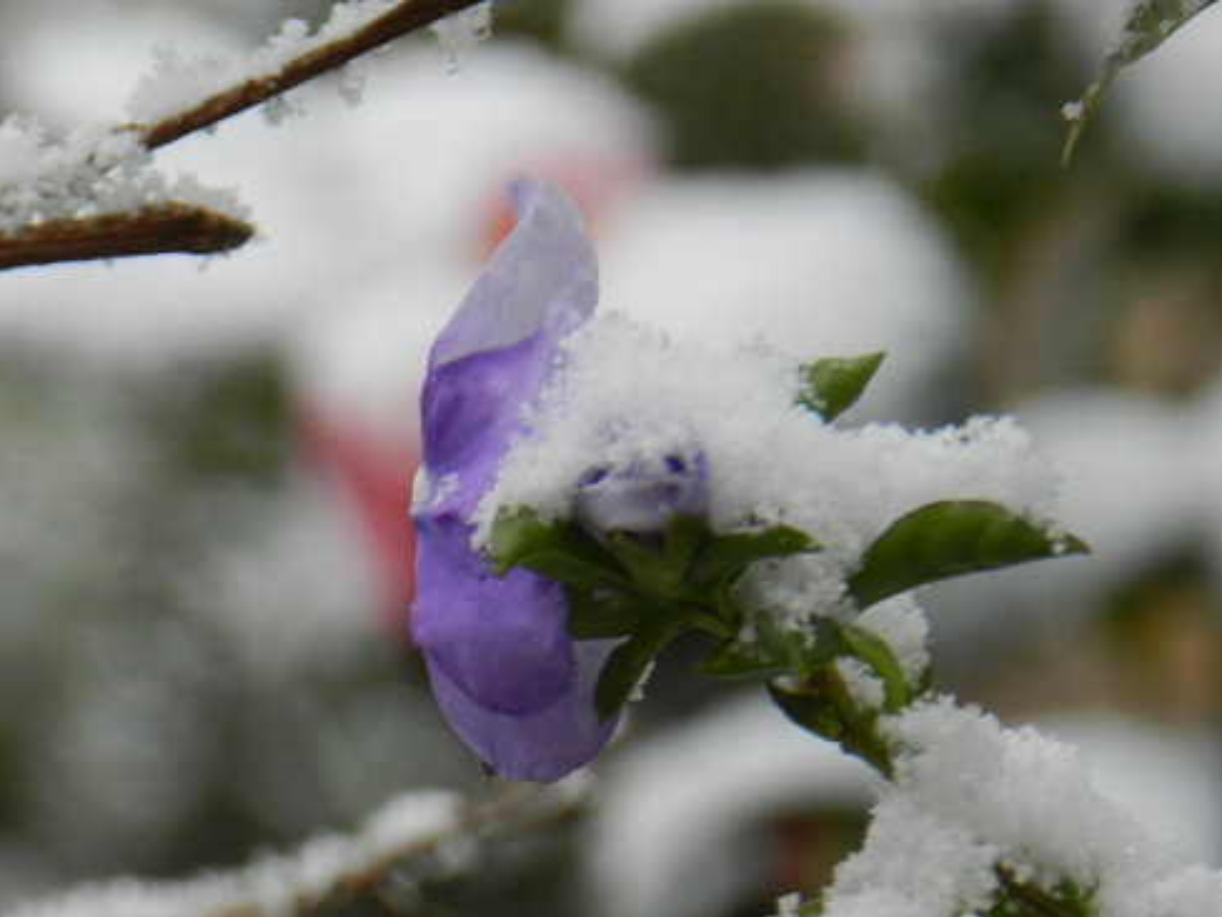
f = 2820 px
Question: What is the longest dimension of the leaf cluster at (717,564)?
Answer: I'd put the leaf cluster at (717,564) at 3.9 cm.

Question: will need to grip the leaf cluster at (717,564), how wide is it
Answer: I'd estimate 2.3 cm.

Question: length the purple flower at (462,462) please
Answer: Approximately 4.1 cm.

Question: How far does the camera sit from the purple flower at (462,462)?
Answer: Roughly 19.4 cm from the viewpoint.

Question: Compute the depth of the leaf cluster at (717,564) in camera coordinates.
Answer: The leaf cluster at (717,564) sits about 18.4 cm away.

